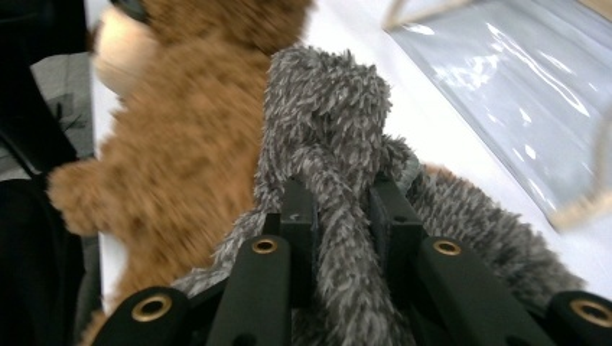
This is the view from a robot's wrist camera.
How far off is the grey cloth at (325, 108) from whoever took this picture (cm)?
Close to 9.7 cm.
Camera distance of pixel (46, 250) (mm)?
Somewhere near 281 mm.
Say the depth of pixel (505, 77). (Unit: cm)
It's 28.3 cm away.
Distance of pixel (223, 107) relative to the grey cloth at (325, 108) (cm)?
Somewhere around 5.9 cm.
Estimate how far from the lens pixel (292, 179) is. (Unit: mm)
Close to 93 mm.
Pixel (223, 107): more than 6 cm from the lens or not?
yes
